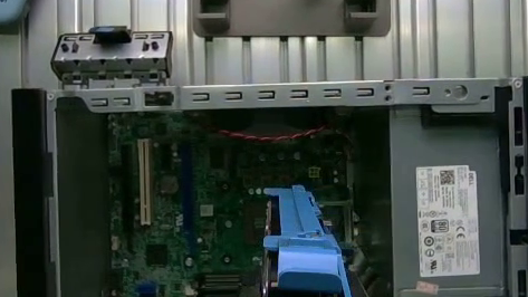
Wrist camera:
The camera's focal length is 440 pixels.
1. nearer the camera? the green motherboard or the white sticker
the white sticker
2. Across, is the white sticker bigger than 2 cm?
yep
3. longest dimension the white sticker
7.7 cm
